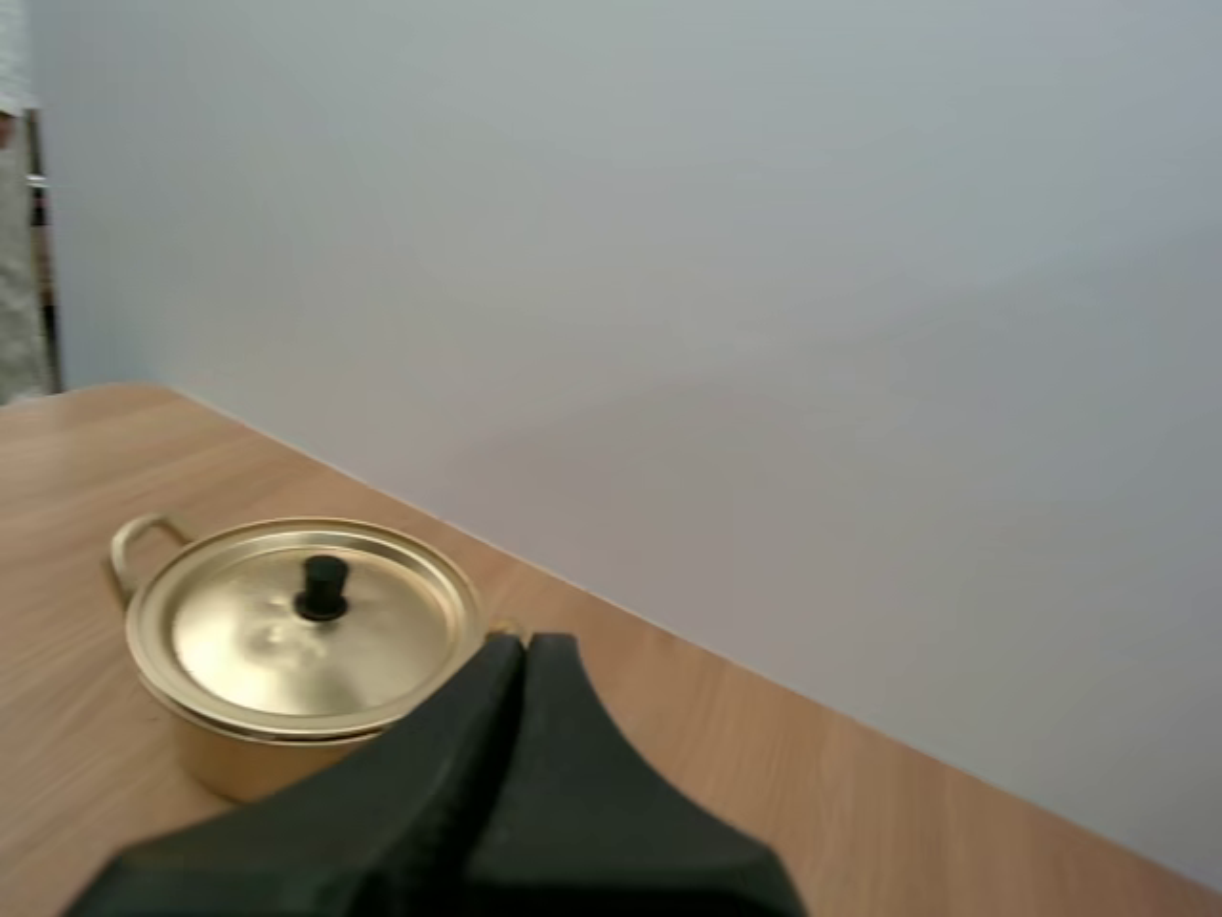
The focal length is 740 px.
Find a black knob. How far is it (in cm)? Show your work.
Location: (319, 602)
Edges: (320, 620), (323, 557)
Apparent size = √((323 − 320)² + (620 − 557)²) = 63 px
Actual size ≈ 3.1 cm
Distance from the camera = focal length × actual size ÷ apparent size = 740 × 3.1 ÷ 63 = 36.4 cm
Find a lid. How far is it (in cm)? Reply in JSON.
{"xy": [287, 629], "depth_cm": 35.5}
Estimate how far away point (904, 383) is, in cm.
44.7
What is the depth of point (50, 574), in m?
0.45
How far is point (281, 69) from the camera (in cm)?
53.3
